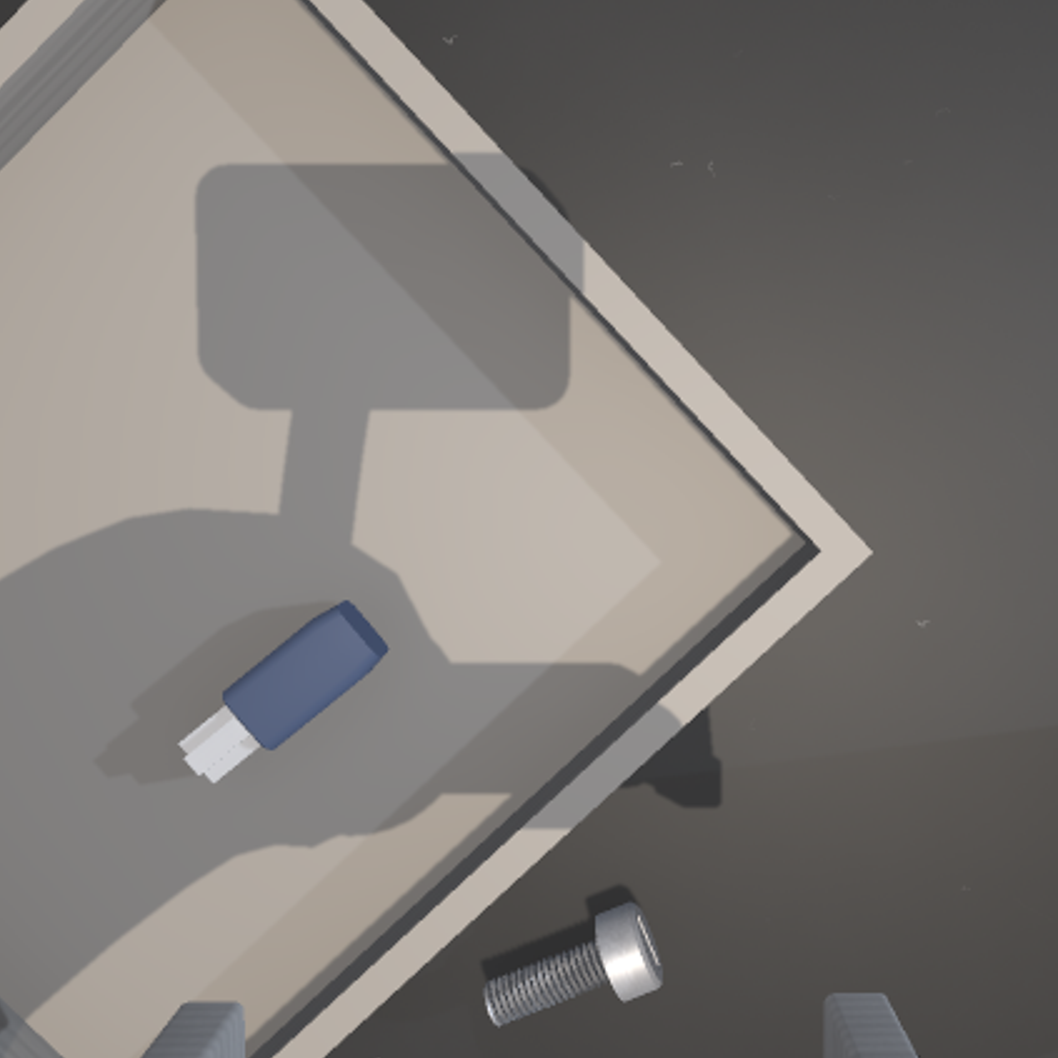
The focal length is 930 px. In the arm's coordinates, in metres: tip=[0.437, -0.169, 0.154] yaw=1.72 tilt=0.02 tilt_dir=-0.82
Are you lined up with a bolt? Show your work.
Bolt: at (584, 969)
Where the gripper would land: (569, 812)
Error right in the picture ≈ 0.003 m
Error up in the picture ≈ -0.031 m
Picture right, in the arm's axes = (cos(yaw), sin(yaw)) = (cos(1.72), sin(1.72)) = (-0.149, 0.989)
Picture up, in the arm's axes = (-sin(yaw), cos(yaw)) = (-0.989, -0.149)
Move = error right × picture right + error up × picture up = 0.003 × (-0.149, 0.989) + (-0.031) × (-0.989, -0.149) = (0.030, 0.008) m
New position = tip + move = (0.437, -0.169) + (0.030, 0.008) = (0.467, -0.161) m
Distance to move = √(0.030² + 0.008²) = 0.031 m
Lined up (within 0.02 m)? 0.031 ≥ 0.02, so no
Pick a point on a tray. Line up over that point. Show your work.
Tray: at (256, 458)
Where the gripper would land: (569, 812)
Error right in the picture ≈ -0.070 m
Error up in the picture ≈ 0.082 m
Picture right, in the arm's axes = (cos(yaw), sin(yaw)) = (cos(1.72), sin(1.72)) = (-0.149, 0.989)
Picture up, in the arm's axes = (-sin(yaw), cos(yaw)) = (-0.989, -0.149)
Move = error right × picture right + error up × picture up = -0.070 × (-0.149, 0.989) + 0.082 × (-0.989, -0.149) = (-0.071, -0.081) m
New position = tip + move = (0.437, -0.169) + (-0.071, -0.081) = (0.366, -0.250) m
Distance to move = √((-0.071)² + (-0.081)²) = 0.108 m
Already lined up (within 0.02 m)? 0.108 ≥ 0.02, so no
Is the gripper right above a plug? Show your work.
Plug: at (286, 689)
Where the gripper would land: (569, 812)
Error right in the picture ≈ -0.060 m
Error up in the picture ≈ 0.033 m
Picture right, in the arm's axes = (cos(yaw), sin(yaw)) = (cos(1.72), sin(1.72)) = (-0.149, 0.989)
Picture up, in the arm's axes = (-sin(yaw), cos(yaw)) = (-0.989, -0.149)
Move = error right × picture right + error up × picture up = -0.060 × (-0.149, 0.989) + 0.033 × (-0.989, -0.149) = (-0.024, -0.064) m
New position = tip + move = (0.437, -0.169) + (-0.024, -0.064) = (0.413, -0.233) m
Distance to move = √((-0.024)² + (-0.064)²) = 0.068 m
Lined up (within 0.02 m)? 0.068 ≥ 0.02, so no
